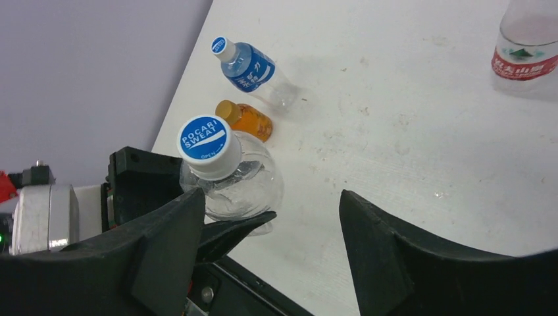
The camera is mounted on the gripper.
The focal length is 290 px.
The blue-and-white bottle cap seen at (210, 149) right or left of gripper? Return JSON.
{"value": "left"}
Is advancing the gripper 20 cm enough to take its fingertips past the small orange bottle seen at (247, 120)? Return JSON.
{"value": false}
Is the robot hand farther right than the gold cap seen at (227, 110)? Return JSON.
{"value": true}
